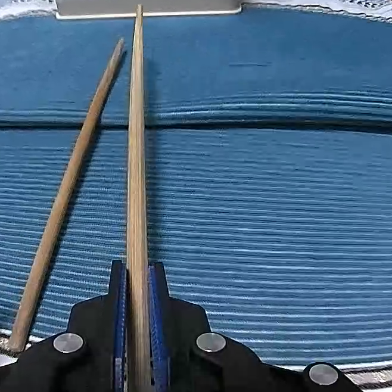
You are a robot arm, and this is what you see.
what is distance of pixel 273,285 to the camera
(A) 339 millimetres
(B) 77 millimetres
(C) 37 millimetres
(D) 162 millimetres
-> (D) 162 millimetres
In three-dimensional space, how far apart are the blue ribbed mat near 313,205 and pixel 237,362?
(A) 192 millimetres
(B) 286 millimetres
(C) 425 millimetres
(D) 129 millimetres
-> (D) 129 millimetres
Given 380 millimetres, is the blue ribbed mat near 313,205 nearer the camera than that?
(A) No
(B) Yes
-> (B) Yes
Which is farther away in this picture, pixel 283,317 or pixel 237,362?
(A) pixel 237,362
(B) pixel 283,317
-> (B) pixel 283,317
Can you estimate how far pixel 381,345 is from pixel 200,63?
(A) 354 millimetres
(B) 223 millimetres
(C) 891 millimetres
(D) 562 millimetres
-> (B) 223 millimetres
Depth-wise, which is further back, pixel 162,343 or pixel 381,345?
(A) pixel 162,343
(B) pixel 381,345
-> (B) pixel 381,345
Pixel 200,63 — depth?
(A) 92 millimetres
(B) 186 millimetres
(C) 266 millimetres
(D) 131 millimetres
-> (C) 266 millimetres
